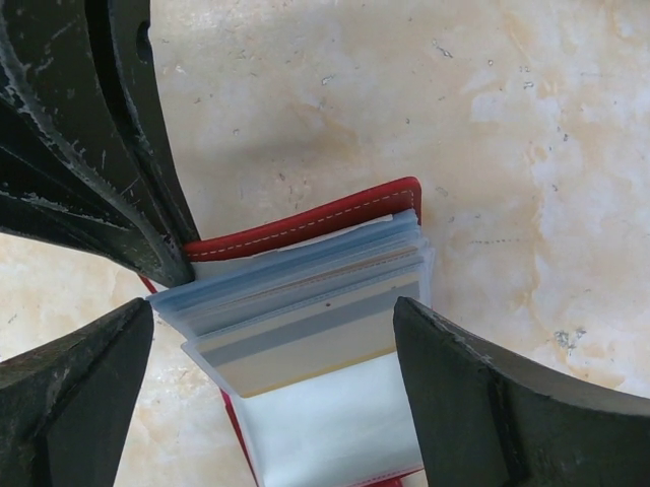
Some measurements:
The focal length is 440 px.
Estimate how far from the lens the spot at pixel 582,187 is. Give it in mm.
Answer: approx. 202 mm
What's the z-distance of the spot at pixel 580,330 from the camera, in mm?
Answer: approx. 206 mm
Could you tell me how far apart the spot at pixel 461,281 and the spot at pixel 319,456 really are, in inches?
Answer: approx. 3.9 in
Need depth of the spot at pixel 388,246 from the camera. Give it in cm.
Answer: approx. 14.2 cm
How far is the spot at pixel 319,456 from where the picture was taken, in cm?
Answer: approx. 19.1 cm
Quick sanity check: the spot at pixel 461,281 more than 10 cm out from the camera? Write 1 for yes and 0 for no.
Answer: 1
